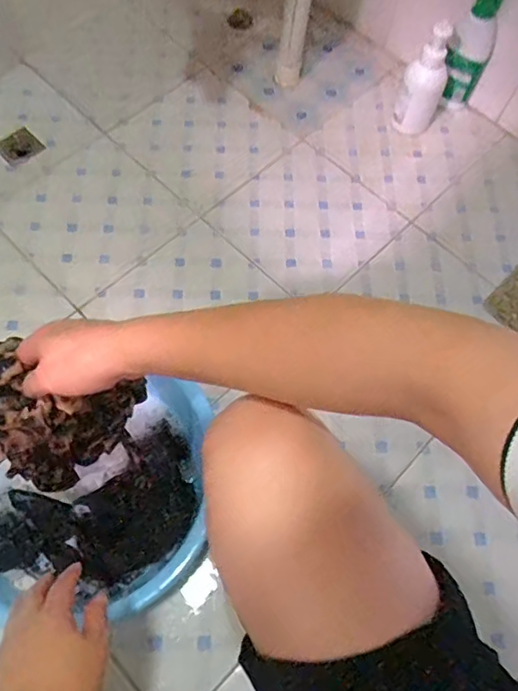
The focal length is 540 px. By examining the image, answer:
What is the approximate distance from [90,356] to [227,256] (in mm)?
638

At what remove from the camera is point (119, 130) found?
1.157 m

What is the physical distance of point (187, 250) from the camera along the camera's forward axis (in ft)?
3.376

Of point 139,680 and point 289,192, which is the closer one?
point 139,680

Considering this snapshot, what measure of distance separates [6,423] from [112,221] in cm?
66.7

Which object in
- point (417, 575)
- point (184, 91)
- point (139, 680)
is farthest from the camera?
point (184, 91)

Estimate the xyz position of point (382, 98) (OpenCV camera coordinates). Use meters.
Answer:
(0.274, -0.547, 1.178)

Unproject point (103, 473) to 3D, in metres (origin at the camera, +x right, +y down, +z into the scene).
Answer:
(-0.232, 0.192, 0.804)

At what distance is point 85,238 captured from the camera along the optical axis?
1.029 m

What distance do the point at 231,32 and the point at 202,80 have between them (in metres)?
0.165

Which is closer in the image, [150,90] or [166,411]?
[166,411]

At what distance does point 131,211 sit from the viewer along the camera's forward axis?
3.489 ft

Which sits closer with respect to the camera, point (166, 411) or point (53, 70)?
point (166, 411)

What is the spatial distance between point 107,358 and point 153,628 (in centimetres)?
51.7

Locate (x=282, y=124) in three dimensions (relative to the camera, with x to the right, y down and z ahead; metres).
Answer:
(0.051, -0.490, 1.177)

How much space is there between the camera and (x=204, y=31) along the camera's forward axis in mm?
1305

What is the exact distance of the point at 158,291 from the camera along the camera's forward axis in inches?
38.57

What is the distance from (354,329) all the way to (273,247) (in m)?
0.752

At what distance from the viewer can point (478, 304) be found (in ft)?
3.304

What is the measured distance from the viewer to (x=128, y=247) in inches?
40.71

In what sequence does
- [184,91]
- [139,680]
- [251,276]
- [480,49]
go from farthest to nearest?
1. [184,91]
2. [480,49]
3. [251,276]
4. [139,680]

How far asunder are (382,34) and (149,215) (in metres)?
0.683

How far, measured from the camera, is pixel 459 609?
0.435 m
